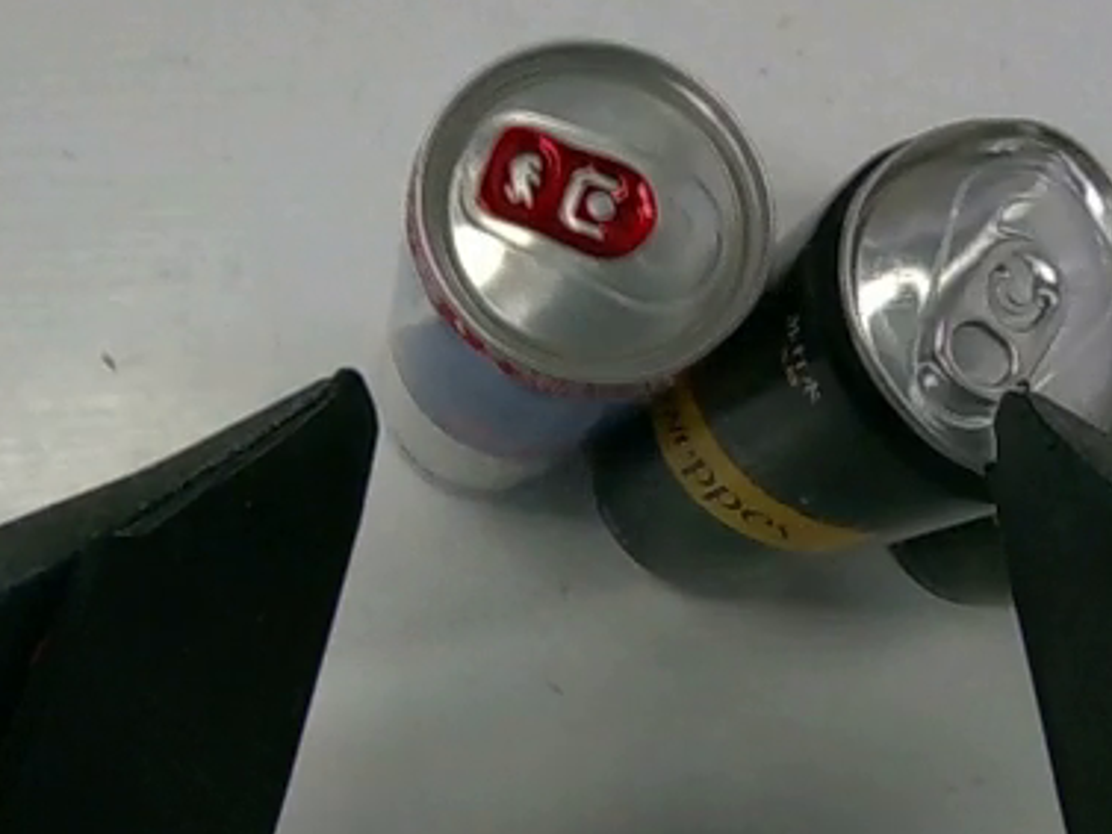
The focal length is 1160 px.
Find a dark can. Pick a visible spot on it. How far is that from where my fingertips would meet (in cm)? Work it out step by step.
Where the fingertips would meet: at (678, 413), depth ≈ 14.9 cm
Dark can: at (974, 269), depth ≈ 16.3 cm
Forward = object depth − fingertip depth = 16.3 − 14.9 = 1.4 cm
Right of the fingertips ≈ 4.1 cm
Down from the fingertips ≈ -1.9 cm
Distance = √(forward² + right² + down²) = √(1.4² + 4.1² + (-1.9)²) = 4.7 cm
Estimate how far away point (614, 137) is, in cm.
16.6
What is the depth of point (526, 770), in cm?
25.9
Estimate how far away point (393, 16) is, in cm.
30.4
